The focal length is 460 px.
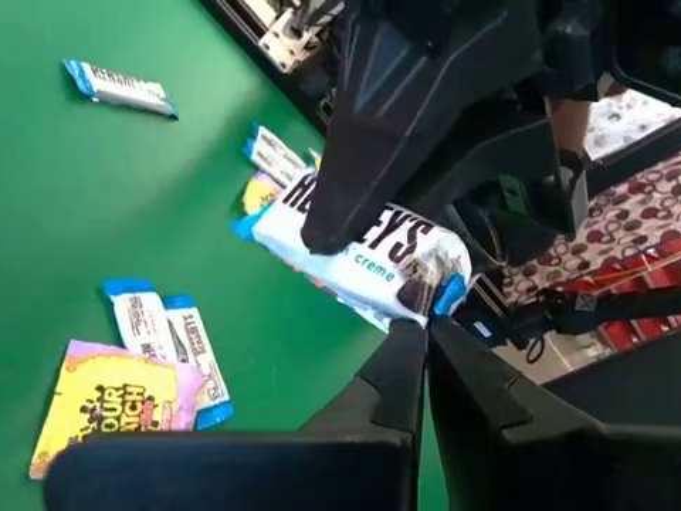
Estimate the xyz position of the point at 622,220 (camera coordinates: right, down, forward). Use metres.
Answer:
(1.698, -0.210, 2.606)

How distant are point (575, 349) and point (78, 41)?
4.034 metres

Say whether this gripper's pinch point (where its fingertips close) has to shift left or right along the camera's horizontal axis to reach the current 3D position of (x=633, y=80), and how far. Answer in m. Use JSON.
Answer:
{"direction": "right", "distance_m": 0.070}

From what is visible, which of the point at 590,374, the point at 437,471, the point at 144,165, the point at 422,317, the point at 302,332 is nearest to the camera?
the point at 422,317

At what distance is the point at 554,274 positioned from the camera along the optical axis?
8.985 feet

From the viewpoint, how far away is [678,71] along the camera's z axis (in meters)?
0.119

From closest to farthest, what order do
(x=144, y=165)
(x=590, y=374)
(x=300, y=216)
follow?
(x=300, y=216) < (x=144, y=165) < (x=590, y=374)

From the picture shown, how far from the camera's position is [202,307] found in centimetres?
36.4

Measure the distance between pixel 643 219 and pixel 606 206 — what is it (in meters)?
0.283

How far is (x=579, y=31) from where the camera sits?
12.4 cm

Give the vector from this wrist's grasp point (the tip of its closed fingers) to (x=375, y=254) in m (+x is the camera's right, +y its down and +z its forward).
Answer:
(-0.012, -0.020, 0.009)

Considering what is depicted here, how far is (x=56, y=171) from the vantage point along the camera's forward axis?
1.077ft

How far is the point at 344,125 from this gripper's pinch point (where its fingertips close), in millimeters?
63

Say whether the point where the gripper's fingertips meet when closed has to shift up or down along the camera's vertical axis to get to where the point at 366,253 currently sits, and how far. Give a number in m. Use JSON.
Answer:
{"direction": "up", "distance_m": 0.020}

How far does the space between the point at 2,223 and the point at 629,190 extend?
315.7 centimetres

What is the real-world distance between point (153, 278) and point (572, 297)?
0.762 meters

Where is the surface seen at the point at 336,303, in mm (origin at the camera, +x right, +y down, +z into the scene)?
(-2, 51, 498)

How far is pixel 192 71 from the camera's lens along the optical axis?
1.631 feet

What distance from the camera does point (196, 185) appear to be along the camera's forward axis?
1.386ft

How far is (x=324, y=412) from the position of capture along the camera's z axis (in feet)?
0.210

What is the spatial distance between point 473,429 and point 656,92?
0.410 feet

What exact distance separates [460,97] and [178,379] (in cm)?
26.3

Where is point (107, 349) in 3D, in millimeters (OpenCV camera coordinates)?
(-140, 57, 291)

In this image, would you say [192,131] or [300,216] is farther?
[192,131]

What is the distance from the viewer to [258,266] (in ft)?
1.418

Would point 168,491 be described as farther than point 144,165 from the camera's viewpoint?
No
